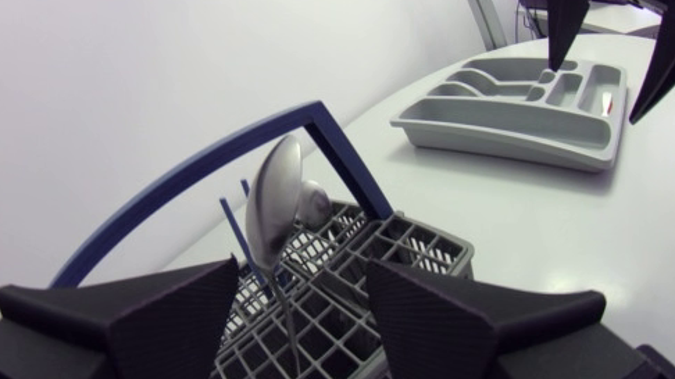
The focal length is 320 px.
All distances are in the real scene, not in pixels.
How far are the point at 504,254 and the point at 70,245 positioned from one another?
28.88 inches

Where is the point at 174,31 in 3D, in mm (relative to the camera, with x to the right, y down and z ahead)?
(-331, -332, 530)

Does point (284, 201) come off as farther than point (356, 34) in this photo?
No

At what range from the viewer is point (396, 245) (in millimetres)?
173

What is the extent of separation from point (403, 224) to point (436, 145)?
31.9cm

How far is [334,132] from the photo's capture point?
0.17 metres

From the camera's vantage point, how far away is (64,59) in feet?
1.33

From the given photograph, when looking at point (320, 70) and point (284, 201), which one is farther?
point (320, 70)

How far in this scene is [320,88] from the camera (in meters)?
0.74

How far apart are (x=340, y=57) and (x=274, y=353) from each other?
75.1 cm

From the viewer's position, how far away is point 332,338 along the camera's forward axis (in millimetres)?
138

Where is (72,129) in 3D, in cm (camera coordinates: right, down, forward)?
(-51.1, -11.7, 44.6)

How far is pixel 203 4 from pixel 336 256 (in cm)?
63.9

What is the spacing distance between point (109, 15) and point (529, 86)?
0.82m

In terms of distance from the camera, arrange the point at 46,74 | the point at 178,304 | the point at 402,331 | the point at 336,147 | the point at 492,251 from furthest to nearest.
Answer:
the point at 46,74 > the point at 492,251 > the point at 336,147 > the point at 402,331 > the point at 178,304

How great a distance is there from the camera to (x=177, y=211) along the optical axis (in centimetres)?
59.7

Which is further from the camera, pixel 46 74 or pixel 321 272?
pixel 46 74

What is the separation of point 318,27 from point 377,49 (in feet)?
0.64

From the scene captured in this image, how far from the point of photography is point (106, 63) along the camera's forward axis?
1.518ft

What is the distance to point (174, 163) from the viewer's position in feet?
1.90

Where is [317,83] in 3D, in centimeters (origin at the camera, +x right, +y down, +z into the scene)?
(-4.6, -25.8, 73.8)

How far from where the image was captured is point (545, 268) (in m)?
0.23

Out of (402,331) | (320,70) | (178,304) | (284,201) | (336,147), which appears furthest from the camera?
(320,70)
